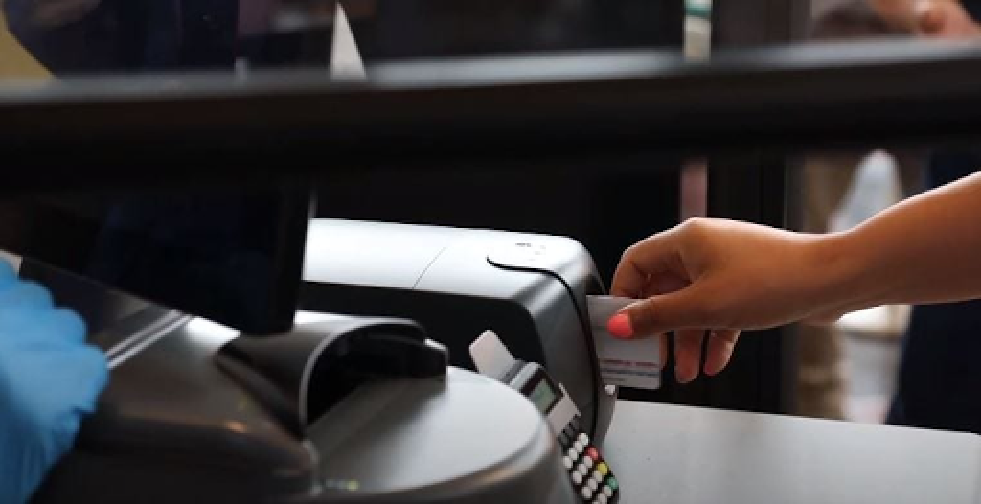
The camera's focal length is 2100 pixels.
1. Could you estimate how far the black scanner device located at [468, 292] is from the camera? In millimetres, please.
1238 mm
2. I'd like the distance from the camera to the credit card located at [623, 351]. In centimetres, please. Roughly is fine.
129 cm
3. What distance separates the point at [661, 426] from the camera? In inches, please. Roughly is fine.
53 in
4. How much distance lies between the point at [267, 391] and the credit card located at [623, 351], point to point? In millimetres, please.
344 mm
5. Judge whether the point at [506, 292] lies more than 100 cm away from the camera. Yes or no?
yes
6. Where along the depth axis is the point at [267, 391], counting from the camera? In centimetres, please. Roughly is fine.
100 cm
